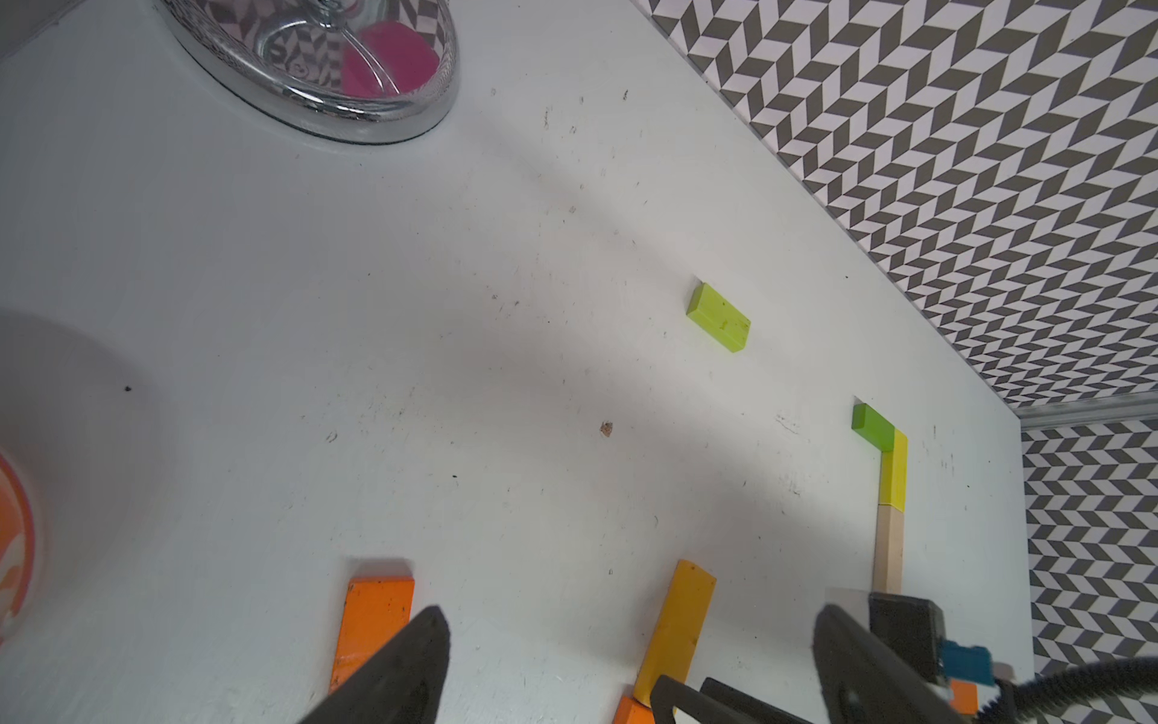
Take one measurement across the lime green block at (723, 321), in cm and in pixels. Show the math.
Real span ≈ 6.7 cm
Endpoints: (693, 295), (746, 341)
Span in pixels = √((746 - 693)² + (341 - 295)²) = 70 px
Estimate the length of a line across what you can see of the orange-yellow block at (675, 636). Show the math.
Real span ≈ 3.3 cm
Endpoints: (654, 629), (696, 644)
Span in pixels = √((696 - 654)² + (644 - 629)²) = 45 px
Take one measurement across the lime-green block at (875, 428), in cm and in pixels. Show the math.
Real span ≈ 6.2 cm
Endpoints: (853, 411), (894, 443)
Span in pixels = √((894 - 853)² + (443 - 411)²) = 52 px
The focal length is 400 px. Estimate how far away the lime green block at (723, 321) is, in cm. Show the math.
Depth = focal length × real span / span in pixels = 400 × 6.7 / 70 = 38.3 cm
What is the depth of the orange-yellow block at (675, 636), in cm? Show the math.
Depth = focal length × real span / span in pixels = 400 × 3.3 / 45 = 29.3 cm
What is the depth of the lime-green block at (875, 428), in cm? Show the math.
Depth = focal length × real span / span in pixels = 400 × 6.2 / 52 = 47.7 cm
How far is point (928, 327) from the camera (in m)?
0.630
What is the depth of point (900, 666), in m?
0.071
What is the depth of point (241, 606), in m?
0.185
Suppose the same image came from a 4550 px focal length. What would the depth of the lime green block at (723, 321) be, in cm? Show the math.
Depth = focal length × real span / span in pixels = 4550 × 6.7 / 70 = 435.5 cm
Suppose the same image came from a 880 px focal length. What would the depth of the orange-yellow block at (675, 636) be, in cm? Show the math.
Depth = focal length × real span / span in pixels = 880 × 3.3 / 45 = 64.5 cm
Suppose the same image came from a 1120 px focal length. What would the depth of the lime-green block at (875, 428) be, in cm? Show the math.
Depth = focal length × real span / span in pixels = 1120 × 6.2 / 52 = 133.5 cm
